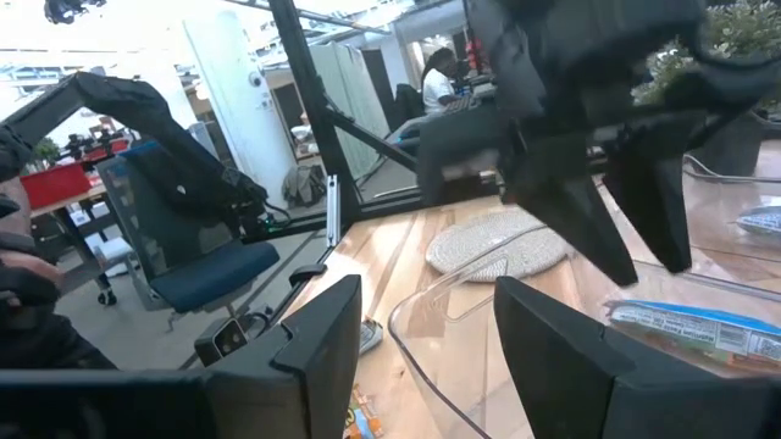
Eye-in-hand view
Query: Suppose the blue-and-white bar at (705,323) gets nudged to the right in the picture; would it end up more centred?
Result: no
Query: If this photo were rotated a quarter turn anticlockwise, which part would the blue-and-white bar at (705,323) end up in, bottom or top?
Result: top
